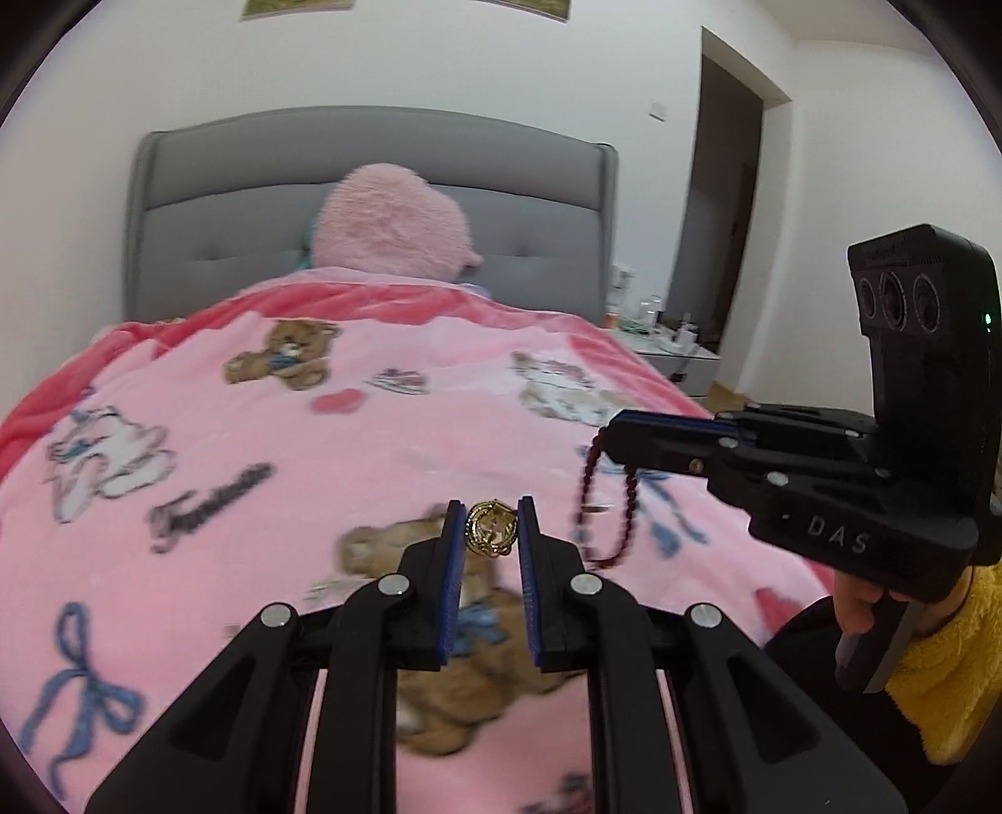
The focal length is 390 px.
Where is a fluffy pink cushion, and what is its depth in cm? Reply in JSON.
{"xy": [391, 223], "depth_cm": 78.8}
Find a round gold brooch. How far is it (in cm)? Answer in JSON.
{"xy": [492, 530], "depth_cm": 11.9}
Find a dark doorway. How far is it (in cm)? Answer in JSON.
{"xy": [726, 206], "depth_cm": 305.1}
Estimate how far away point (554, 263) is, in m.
1.103
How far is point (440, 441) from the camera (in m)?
0.475
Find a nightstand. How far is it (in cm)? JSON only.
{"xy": [671, 349], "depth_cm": 121.2}
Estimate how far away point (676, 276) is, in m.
3.298
